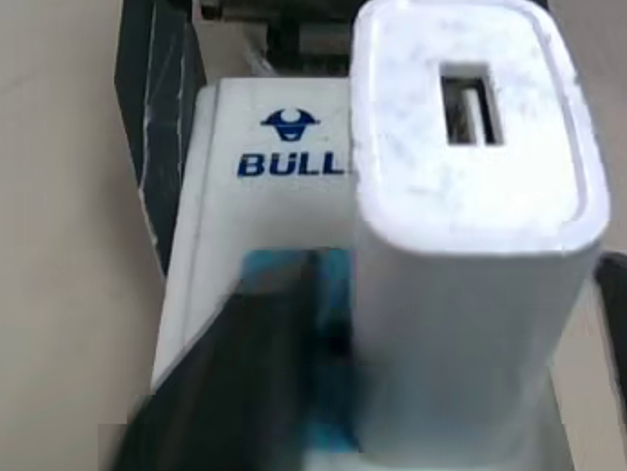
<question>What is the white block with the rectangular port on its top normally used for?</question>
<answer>Charging devices over USB</answer>
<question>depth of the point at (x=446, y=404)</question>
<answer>84 mm</answer>
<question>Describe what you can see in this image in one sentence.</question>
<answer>A white charger with a USB port stands on a white BULL power strip with a blue patch, with dark gripper parts close to the camera and a beige surface behind.</answer>
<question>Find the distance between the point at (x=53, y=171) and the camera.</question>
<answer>187 mm</answer>
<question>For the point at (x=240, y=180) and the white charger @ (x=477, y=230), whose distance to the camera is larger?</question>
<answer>the point at (x=240, y=180)</answer>
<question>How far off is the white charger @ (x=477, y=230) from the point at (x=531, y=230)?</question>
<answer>6 mm</answer>
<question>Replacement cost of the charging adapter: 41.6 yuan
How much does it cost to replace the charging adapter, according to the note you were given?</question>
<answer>41.6 yuan</answer>
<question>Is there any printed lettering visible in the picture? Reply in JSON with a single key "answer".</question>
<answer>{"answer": "yes"}</answer>
